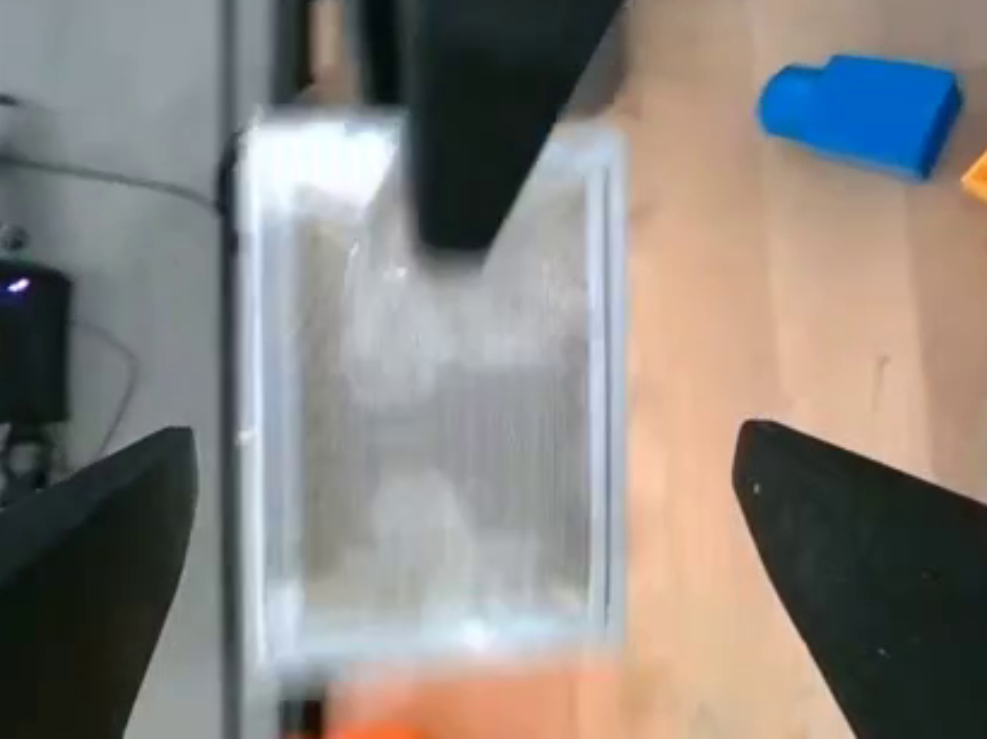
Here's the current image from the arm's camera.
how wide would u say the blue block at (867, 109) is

Looks like 34 mm.

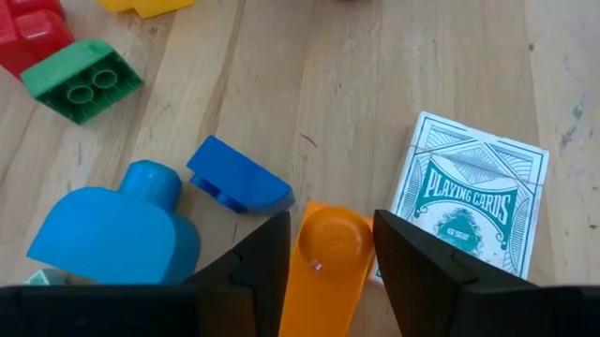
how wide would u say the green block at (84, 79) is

Looks like 47 mm.

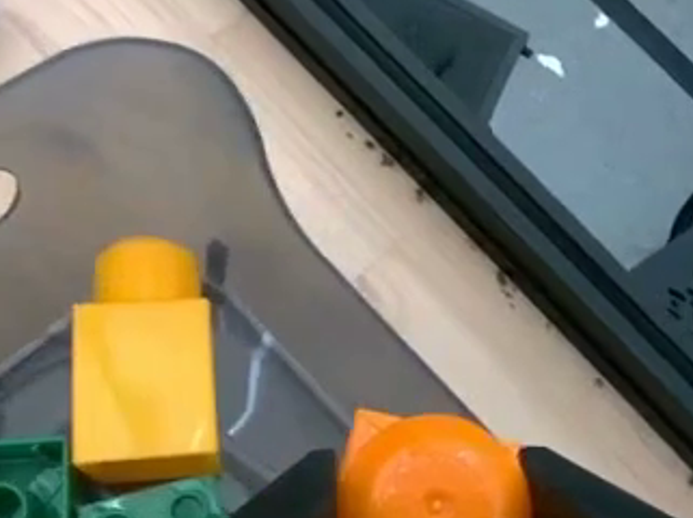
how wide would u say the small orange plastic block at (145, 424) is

Looks like 31 mm.

